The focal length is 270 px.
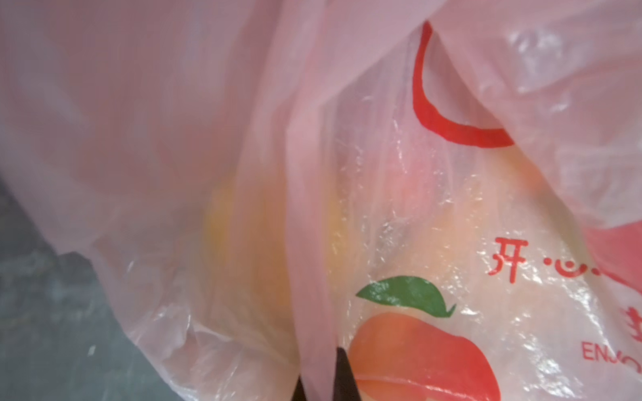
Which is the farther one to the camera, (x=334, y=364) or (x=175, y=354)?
(x=175, y=354)

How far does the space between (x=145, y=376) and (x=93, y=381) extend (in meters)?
0.02

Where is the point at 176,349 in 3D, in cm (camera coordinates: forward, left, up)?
(13.3, 7.1, -6.9)

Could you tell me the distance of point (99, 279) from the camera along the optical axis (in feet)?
0.43

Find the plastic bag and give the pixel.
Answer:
(443, 221)

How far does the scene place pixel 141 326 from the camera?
0.13 metres

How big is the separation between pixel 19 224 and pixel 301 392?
14.7 cm

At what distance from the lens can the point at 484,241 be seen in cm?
10.5

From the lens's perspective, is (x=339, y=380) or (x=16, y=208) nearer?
(x=339, y=380)

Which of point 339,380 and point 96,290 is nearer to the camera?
point 339,380

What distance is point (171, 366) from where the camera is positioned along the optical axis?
5.18 inches

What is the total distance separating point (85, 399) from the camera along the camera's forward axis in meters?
0.12

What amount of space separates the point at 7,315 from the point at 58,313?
0.057ft

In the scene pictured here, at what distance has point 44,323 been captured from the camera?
0.12 m

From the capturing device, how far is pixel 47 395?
11.8 centimetres

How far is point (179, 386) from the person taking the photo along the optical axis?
131 mm

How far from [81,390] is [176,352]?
0.04 metres

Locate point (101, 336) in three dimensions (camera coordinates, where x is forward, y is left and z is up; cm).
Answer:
(12.8, 10.3, -6.0)
